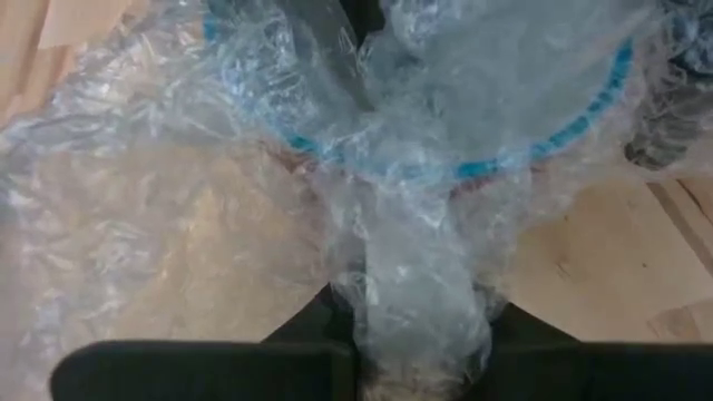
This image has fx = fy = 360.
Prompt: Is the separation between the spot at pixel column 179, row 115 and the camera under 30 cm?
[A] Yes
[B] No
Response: [A] Yes

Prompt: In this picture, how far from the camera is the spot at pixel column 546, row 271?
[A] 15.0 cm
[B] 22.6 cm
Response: [A] 15.0 cm

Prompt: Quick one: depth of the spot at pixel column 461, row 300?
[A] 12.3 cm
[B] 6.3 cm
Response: [B] 6.3 cm

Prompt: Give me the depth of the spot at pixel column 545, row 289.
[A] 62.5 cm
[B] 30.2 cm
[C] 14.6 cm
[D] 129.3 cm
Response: [C] 14.6 cm

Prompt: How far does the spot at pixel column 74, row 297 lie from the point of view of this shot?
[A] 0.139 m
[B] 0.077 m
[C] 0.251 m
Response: [A] 0.139 m

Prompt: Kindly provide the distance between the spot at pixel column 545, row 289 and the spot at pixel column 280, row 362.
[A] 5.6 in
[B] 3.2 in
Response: [A] 5.6 in

